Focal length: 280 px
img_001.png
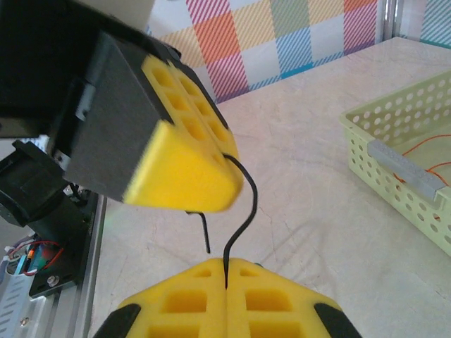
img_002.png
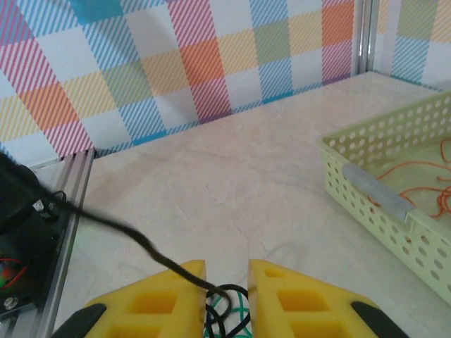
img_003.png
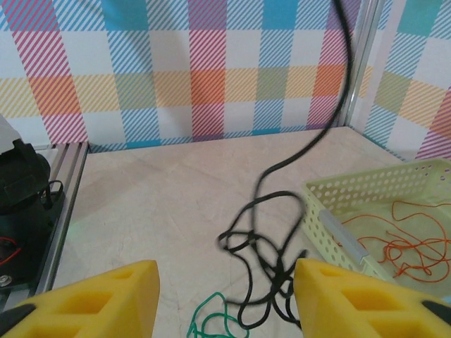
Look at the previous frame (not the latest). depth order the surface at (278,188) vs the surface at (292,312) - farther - The surface at (278,188).
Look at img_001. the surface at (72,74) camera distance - 4 inches.
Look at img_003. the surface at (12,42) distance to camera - 21 inches.
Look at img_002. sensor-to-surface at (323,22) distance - 26 inches.
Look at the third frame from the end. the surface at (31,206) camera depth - 13 inches.
